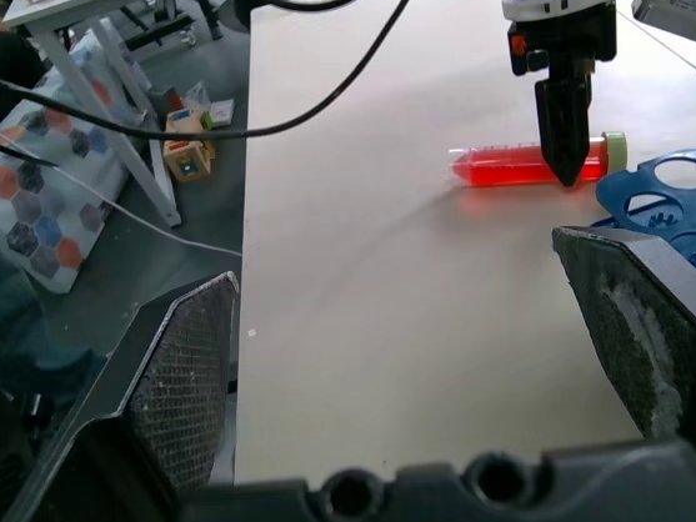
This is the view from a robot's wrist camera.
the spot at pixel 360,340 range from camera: 0.286 metres
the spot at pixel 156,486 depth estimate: 0.066 metres
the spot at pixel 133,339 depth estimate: 0.071 metres
